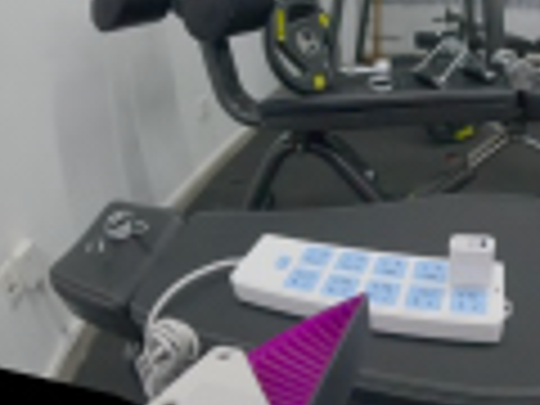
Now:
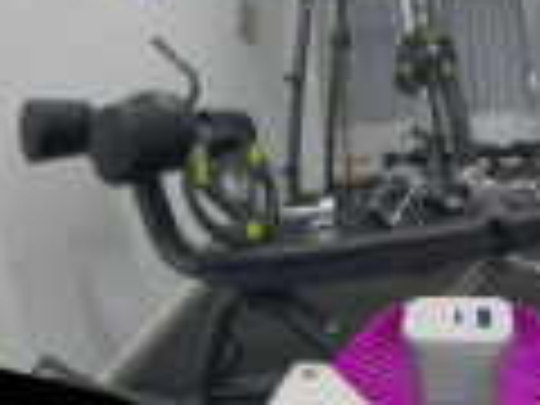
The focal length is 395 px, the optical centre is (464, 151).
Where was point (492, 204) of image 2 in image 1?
[521, 80]
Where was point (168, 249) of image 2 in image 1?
[231, 102]
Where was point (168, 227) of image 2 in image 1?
[231, 83]
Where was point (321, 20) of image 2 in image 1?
out of view
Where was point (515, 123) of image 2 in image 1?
out of view
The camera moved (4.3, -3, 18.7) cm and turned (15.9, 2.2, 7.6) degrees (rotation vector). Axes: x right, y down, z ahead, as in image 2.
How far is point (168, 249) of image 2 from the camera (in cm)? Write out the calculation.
In image 1: (231, 102)
Lens distortion: too large to triangulate
Estimated depth ≈ 73.6 cm
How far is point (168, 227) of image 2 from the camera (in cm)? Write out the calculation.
In image 1: (231, 83)
Lens distortion: too large to triangulate
Estimated depth ≈ 76.5 cm
